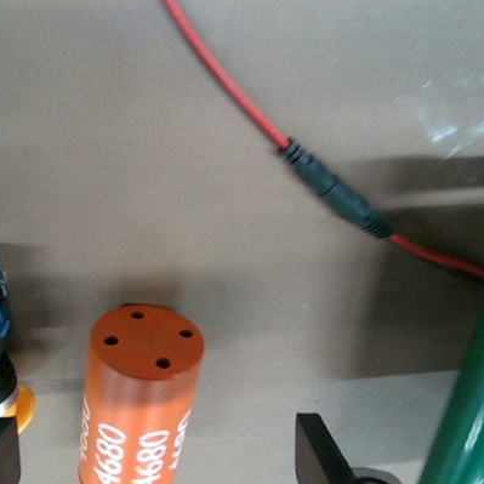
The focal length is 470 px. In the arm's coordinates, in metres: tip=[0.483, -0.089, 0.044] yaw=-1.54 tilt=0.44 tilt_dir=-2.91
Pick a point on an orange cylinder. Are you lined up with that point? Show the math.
Orange cylinder: pixel (142, 425)
Going straight down, the gripper lands at: (158, 401)
Gap right in the picture ≈ -0.006 m
Gap up in the picture ≈ -0.011 m
Picture right, in the arm's axes = (cos(yaw), sin(yaw)) = (cos(-1.54), sin(-1.54)) = (0.031, -1.000)
Picture up, in the arm's axes = (-sin(yaw), cos(yaw)) = (1.000, 0.031)
Move = gap right · picture right + gap up · picture up = -0.006 · (0.031, -1.000) + (-0.011) · (1.000, 0.031) = (-0.011, 0.006) m
New position = tip + move = (0.483, -0.089) + (-0.011, 0.006) = (0.472, -0.083) m
Distance to move = √((-0.011)² + 0.006²) = 0.013 m
Lined up (within 0.02 m)? 0.013 < 0.02, so yes
